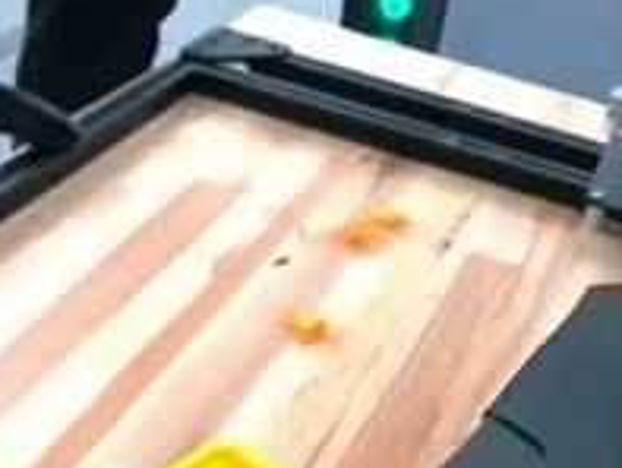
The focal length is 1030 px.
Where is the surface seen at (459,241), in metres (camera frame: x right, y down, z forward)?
(0.094, 0.005, 0.647)

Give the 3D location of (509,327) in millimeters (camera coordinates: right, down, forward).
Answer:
(113, 53, 578)

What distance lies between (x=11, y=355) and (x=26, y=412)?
0.137 feet

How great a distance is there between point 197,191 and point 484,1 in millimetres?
1093

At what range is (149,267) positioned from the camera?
60.1cm

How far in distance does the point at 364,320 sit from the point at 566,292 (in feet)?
0.425

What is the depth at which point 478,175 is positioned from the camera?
71.8 cm

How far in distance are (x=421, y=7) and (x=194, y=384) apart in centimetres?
143.6

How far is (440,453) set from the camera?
0.495 m

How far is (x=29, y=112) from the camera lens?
2.149ft

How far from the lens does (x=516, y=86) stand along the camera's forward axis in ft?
2.765

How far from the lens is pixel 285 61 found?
80.4cm

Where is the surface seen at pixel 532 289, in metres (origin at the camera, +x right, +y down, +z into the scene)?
(0.133, 0.034, 0.609)

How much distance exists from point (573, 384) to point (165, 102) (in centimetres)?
69.7

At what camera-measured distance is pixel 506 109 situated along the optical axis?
0.797 m

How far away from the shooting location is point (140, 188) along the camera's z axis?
66.9 cm

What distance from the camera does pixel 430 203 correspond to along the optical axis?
2.247 feet
